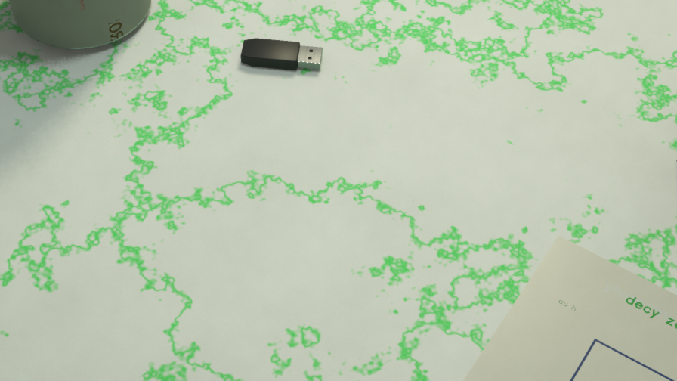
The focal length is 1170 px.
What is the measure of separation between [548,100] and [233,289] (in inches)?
7.67

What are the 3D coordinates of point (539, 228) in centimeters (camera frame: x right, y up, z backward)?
(9.4, -1.8, -54.9)

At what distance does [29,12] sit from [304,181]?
0.548ft

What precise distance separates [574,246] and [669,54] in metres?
0.143

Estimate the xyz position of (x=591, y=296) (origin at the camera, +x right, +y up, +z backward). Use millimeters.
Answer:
(114, -48, -526)

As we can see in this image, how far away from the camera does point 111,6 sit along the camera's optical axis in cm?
59.2

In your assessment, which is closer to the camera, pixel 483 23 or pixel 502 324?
pixel 502 324

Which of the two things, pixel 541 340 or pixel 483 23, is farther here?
pixel 483 23

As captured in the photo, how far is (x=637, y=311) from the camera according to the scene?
20.53 inches

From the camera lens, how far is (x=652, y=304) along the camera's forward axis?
0.524 m

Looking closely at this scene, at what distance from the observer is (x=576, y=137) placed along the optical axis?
0.585 meters

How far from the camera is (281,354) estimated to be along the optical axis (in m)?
0.502

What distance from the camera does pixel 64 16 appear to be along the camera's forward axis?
0.588 meters

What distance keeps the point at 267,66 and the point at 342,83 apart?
0.040m

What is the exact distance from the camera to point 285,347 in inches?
19.87

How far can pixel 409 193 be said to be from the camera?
55.9 centimetres

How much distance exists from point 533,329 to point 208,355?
142mm

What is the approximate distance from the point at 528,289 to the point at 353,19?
18.9cm

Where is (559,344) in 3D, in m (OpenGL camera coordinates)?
(0.096, -0.067, -0.510)

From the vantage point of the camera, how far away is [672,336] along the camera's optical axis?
51.4cm
